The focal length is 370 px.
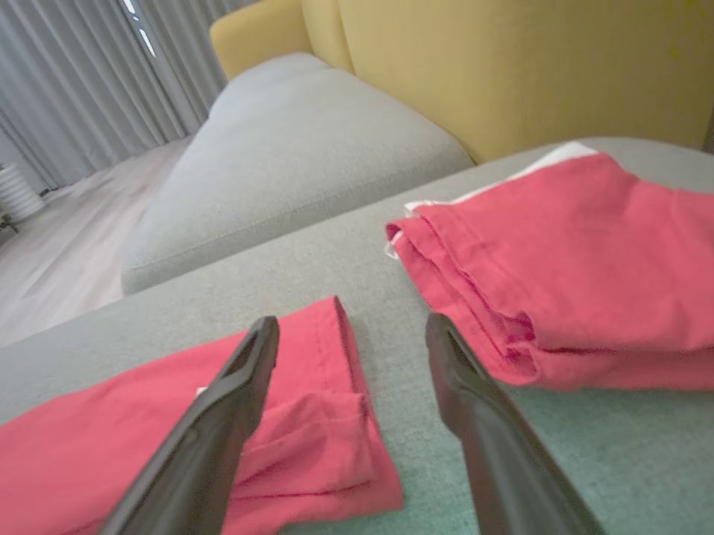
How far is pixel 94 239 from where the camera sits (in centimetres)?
177.1

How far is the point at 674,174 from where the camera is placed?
28.3cm

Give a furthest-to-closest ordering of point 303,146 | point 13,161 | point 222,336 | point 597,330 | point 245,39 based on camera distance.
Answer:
point 13,161, point 245,39, point 303,146, point 222,336, point 597,330

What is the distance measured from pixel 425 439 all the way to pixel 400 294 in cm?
9.5

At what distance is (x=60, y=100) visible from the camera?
2.99 m

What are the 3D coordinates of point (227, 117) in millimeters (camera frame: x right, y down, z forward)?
(-369, -429, 1066)

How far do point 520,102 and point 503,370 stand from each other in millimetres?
422

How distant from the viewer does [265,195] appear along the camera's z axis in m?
0.53

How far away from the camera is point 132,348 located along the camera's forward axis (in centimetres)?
25.9

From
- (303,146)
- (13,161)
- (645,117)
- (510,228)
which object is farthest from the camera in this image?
(13,161)

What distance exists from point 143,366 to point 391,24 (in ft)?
2.68

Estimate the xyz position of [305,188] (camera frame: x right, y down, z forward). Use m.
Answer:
(-0.072, -0.109, 0.516)

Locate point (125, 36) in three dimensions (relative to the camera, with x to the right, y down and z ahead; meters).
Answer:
(-1.812, -1.809, 2.886)

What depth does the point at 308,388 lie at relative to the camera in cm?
16.7

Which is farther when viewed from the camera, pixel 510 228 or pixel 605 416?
pixel 510 228

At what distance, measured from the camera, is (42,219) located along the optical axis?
248.4 cm

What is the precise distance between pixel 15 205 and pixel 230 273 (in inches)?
129.60

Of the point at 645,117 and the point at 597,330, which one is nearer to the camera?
the point at 597,330

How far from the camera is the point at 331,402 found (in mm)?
142

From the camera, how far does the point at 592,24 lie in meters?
0.40

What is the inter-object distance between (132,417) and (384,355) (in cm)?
13.6

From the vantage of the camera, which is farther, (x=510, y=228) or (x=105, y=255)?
(x=105, y=255)

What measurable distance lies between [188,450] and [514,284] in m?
0.14
